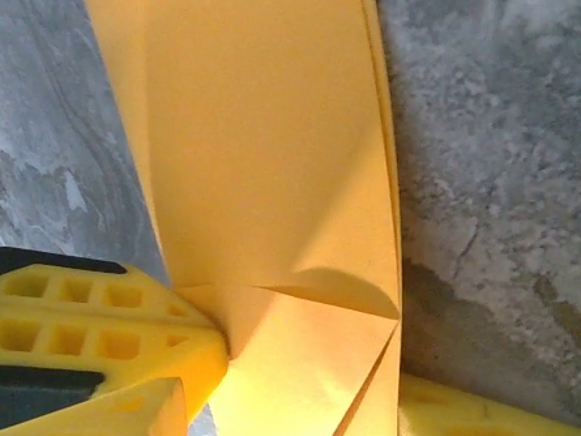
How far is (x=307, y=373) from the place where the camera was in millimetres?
114

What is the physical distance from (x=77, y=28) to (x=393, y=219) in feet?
0.432

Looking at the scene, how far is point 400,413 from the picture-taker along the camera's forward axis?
0.076 meters

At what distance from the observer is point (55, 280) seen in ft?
0.452

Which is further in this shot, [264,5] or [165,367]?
[165,367]

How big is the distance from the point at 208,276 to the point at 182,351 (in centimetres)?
2.1

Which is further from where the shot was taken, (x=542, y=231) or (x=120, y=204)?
(x=120, y=204)

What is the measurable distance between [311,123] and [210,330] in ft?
0.227

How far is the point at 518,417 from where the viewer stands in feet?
0.242

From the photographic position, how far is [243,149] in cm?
11.0

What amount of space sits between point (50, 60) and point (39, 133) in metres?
0.047

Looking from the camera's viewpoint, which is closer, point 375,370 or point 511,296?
point 511,296

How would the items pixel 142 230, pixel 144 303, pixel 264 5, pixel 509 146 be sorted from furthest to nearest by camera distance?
pixel 142 230
pixel 144 303
pixel 264 5
pixel 509 146

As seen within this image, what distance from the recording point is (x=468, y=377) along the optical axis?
8.4 centimetres

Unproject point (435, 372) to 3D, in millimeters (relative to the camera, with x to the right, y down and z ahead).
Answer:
(25, 27, 89)

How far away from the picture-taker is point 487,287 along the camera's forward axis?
3.02 inches

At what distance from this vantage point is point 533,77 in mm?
63

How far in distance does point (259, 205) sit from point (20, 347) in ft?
0.224

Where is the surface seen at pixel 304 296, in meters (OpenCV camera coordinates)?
(0.003, 0.017, 0.108)

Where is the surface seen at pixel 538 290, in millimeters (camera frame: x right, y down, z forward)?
(34, 10, 71)

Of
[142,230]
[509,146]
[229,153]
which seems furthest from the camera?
[142,230]

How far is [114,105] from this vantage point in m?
0.157

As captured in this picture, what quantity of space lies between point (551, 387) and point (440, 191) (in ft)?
0.104
